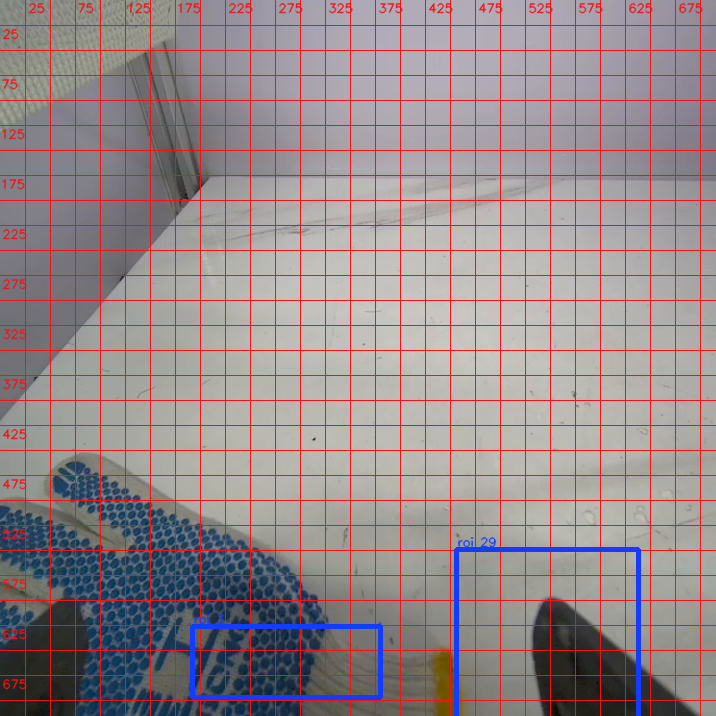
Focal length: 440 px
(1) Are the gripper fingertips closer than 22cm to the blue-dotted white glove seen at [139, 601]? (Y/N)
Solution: Y
